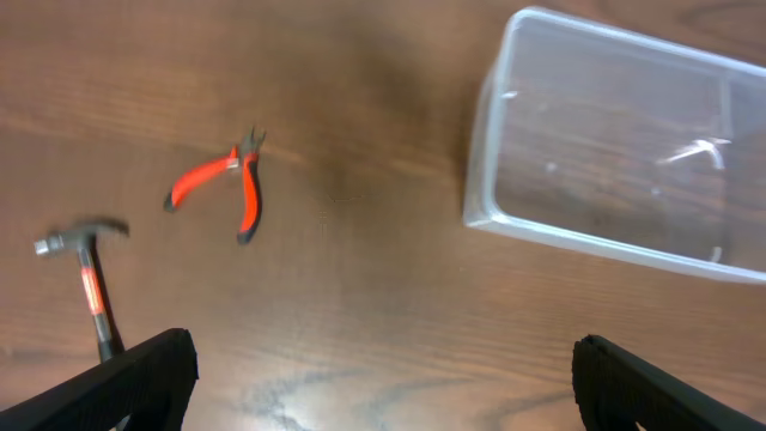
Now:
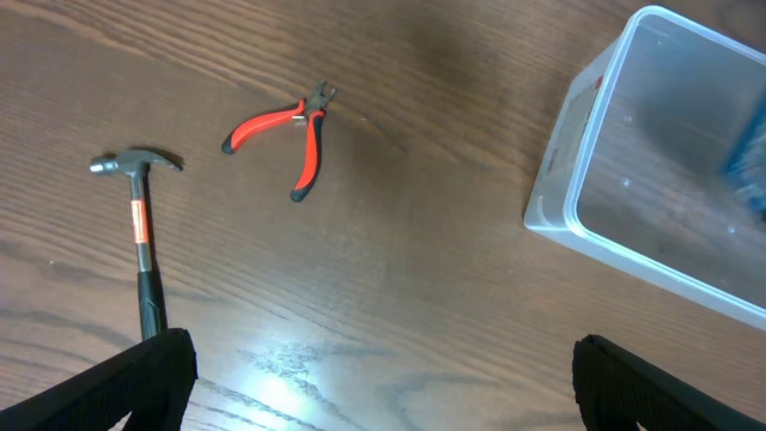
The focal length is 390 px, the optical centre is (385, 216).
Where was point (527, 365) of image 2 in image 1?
[494, 356]
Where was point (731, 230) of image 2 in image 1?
[655, 192]
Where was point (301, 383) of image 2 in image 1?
[278, 419]
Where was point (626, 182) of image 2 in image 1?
[552, 166]
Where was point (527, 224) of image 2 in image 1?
[466, 222]
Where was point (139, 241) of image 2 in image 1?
[95, 312]
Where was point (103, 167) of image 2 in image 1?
[48, 247]
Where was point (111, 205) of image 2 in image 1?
[63, 284]
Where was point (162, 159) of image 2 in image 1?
[107, 228]
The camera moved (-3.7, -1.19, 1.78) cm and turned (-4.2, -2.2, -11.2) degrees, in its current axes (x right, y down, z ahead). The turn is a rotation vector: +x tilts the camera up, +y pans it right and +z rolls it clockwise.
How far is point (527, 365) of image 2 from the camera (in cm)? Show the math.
Match in image 1: (494, 356)
Lens distortion: small
With the camera's turn undone = (494, 356) rotated by (4.2, 2.2, 11.2) degrees = (481, 345)
Shift in x = 481 − 527 = -46 px
Pixels from centre = 481 − 385 = 96 px
Depth = (focal length × move right − pixels from centre × move ahead) / shift = (390 × (-3.7) − 96 × 1.78) / (-46) = (-1443 − 170.88) / (-46) = -1613.88 / (-46) = 35.1 cm
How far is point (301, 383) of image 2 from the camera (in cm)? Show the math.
Match in image 1: (278, 419)
Lens distortion: small
With the camera's turn undone = (278, 419) rotated by (4.2, 2.2, 11.2) degrees = (264, 360)
Shift in x = 264 − 301 = -37 px
Pixels from centre = 264 − 385 = -121 px
Depth = (focal length × move right − pixels from centre × move ahead) / shift = (390 × (-3.7) − (-121) × 1.78) / (-37) = (-1443 − (-215.38)) / (-37) = -1227.62 / (-37) = 33.2 cm
